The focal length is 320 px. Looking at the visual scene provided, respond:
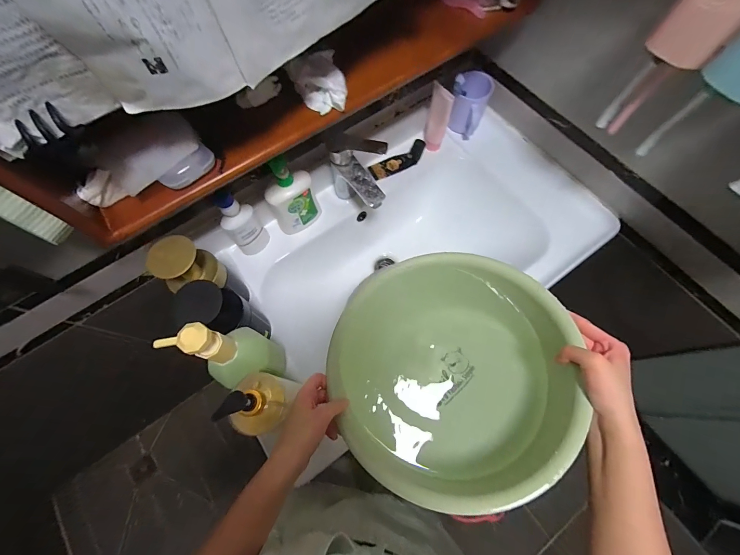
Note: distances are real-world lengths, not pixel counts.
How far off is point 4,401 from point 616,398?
119.5 centimetres

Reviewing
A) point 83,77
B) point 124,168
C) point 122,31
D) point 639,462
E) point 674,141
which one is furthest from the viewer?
point 674,141

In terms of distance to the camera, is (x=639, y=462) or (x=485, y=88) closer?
(x=639, y=462)

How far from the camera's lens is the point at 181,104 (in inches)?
11.64

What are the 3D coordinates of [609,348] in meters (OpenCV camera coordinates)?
(0.264, 0.078, 0.347)

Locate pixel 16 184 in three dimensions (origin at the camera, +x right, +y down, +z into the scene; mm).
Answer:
(-332, -88, 296)

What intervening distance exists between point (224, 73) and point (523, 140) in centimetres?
70.1

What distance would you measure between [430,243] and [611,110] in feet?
1.43

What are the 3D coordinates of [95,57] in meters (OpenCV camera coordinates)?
(-0.210, -0.169, 0.241)

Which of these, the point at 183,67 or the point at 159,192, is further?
the point at 159,192

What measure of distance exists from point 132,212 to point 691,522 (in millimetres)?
2000

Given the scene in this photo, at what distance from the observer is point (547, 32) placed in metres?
0.61

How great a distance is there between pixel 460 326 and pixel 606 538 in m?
0.26

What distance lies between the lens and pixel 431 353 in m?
0.48

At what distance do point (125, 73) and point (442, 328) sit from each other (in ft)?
1.50

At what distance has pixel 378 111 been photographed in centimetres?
69.2

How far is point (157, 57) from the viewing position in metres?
0.25

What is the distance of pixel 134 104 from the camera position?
29.0 cm

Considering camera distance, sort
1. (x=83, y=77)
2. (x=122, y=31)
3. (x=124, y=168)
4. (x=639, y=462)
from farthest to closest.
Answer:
(x=124, y=168) > (x=639, y=462) > (x=83, y=77) > (x=122, y=31)

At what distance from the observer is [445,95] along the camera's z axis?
64.5 centimetres

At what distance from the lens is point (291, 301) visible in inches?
30.07

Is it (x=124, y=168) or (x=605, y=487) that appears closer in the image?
(x=605, y=487)

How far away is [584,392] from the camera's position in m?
0.34
